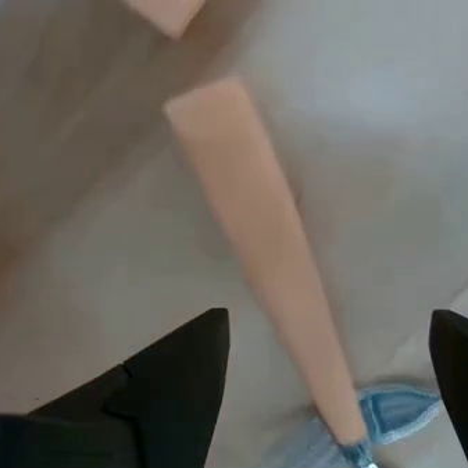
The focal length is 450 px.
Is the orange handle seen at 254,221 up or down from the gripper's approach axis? It's up in the gripper's frame.
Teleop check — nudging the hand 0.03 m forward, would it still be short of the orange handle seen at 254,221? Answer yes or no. no
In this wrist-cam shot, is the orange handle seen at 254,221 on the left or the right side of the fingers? That's left.
